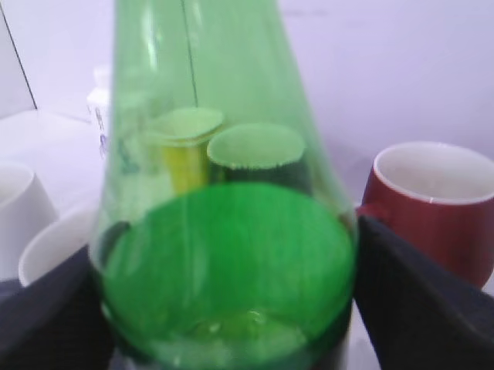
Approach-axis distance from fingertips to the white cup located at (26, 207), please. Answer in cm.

The fingertips would draw even with the white cup located at (26, 207) after a forward move of 14.5cm.

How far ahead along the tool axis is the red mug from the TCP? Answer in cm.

Along the tool axis, the red mug sits beyond the tool tip by 10.2cm.

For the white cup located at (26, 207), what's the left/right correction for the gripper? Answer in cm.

Lining my fingers up with the white cup located at (26, 207) takes a sideways move of 15.6cm left.

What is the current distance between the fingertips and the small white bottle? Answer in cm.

Straight-line range from the fingertips to the small white bottle: 33.0cm.

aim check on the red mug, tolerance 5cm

no

